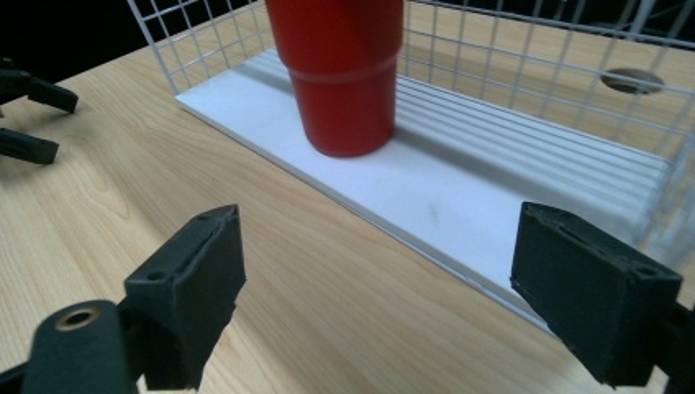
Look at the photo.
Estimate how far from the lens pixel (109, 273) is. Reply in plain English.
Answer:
The depth is 232 mm.
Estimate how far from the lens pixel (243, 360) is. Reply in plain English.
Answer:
The depth is 186 mm.
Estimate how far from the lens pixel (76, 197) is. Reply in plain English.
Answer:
The depth is 286 mm.
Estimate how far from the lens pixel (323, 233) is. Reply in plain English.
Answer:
The depth is 239 mm.
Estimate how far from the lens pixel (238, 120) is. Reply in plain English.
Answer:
The depth is 326 mm.
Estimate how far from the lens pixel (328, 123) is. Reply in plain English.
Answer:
The depth is 252 mm.
